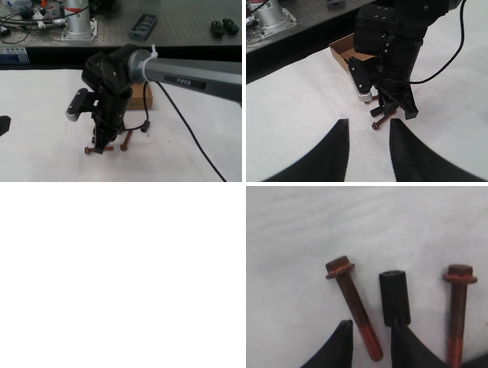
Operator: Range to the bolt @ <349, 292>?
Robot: 5.4 inches
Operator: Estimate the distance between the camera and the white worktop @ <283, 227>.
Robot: 5.5 inches
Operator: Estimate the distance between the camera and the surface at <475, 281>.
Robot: 5.1 inches
